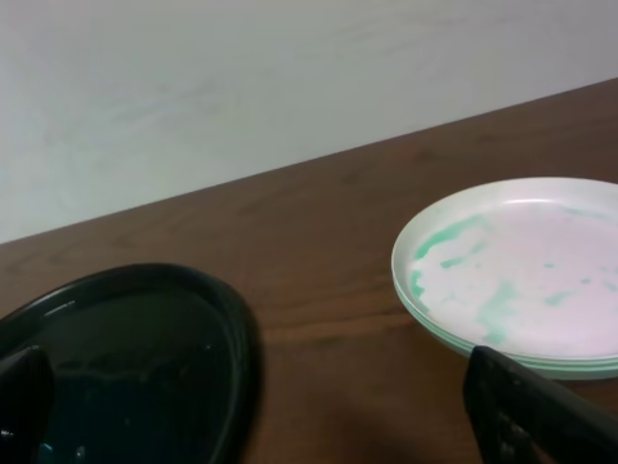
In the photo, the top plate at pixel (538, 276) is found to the right of the gripper.
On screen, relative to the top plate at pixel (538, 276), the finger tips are lower.
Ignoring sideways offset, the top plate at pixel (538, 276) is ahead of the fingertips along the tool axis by 18 centimetres.
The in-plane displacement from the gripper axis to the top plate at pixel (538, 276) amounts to 20 centimetres right and 8 centimetres down.
